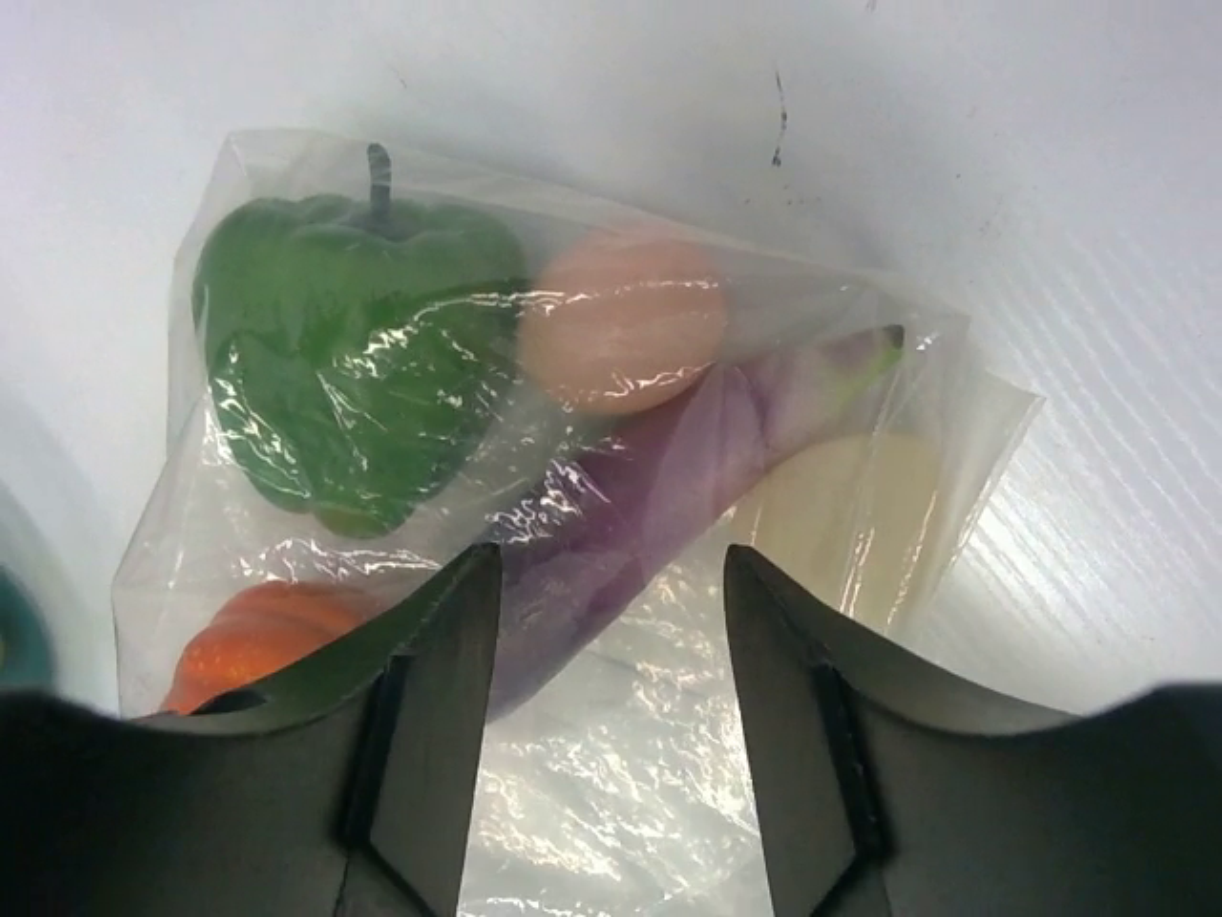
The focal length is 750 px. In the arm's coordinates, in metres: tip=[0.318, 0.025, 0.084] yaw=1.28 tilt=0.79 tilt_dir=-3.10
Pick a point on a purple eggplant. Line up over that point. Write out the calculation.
Purple eggplant: pixel (669, 478)
Where the gripper would land: (660, 525)
Offset right in the picture ≈ 0.002 m
Offset up in the picture ≈ 0.011 m
Picture right, in the arm's axes = (cos(yaw), sin(yaw)) = (cos(1.28), sin(1.28)) = (0.287, 0.958)
Picture up, in the arm's axes = (-sin(yaw), cos(yaw)) = (-0.958, 0.287)
Move = offset right * picture right + offset up * picture up = 0.002 * (0.287, 0.958) + 0.011 * (-0.958, 0.287) = (-0.010, 0.005) m
Target = tip + move = (0.318, 0.025) + (-0.010, 0.005) = (0.308, 0.030) m
Distance to move = sqrt((-0.010)^2 + 0.005^2) = 0.011 m
Lined up before moving (within 0.02 m)? 0.011 < 0.02, so yes
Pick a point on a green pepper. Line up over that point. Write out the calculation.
Green pepper: pixel (354, 354)
Where the gripper would land: (660, 525)
Offset right in the picture ≈ -0.068 m
Offset up in the picture ≈ 0.042 m
Picture right, in the arm's axes = (cos(yaw), sin(yaw)) = (cos(1.28), sin(1.28)) = (0.287, 0.958)
Picture up, in the arm's axes = (-sin(yaw), cos(yaw)) = (-0.958, 0.287)
Move = offset right * picture right + offset up * picture up = -0.068 * (0.287, 0.958) + 0.042 * (-0.958, 0.287) = (-0.060, -0.053) m
Target = tip + move = (0.318, 0.025) + (-0.060, -0.053) = (0.258, -0.028) m
Distance to move = sqrt((-0.060)^2 + (-0.053)^2) = 0.080 m
Lined up before moving (within 0.02 m)? 0.080 >= 0.02, so no
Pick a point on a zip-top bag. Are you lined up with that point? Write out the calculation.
Zip-top bag: pixel (629, 765)
Where the gripper would land: (660, 525)
Offset right in the picture ≈ -0.021 m
Offset up in the picture ≈ -0.087 m
Picture right, in the arm's axes = (cos(yaw), sin(yaw)) = (cos(1.28), sin(1.28)) = (0.287, 0.958)
Picture up, in the arm's axes = (-sin(yaw), cos(yaw)) = (-0.958, 0.287)
Move = offset right * picture right + offset up * picture up = -0.021 * (0.287, 0.958) + (-0.087) * (-0.958, 0.287) = (0.077, -0.045) m
Target = tip + move = (0.318, 0.025) + (0.077, -0.045) = (0.395, -0.020) m
Distance to move = sqrt(0.077^2 + (-0.045)^2) = 0.089 m
Lined up (within 0.02 m)? 0.089 >= 0.02, so no
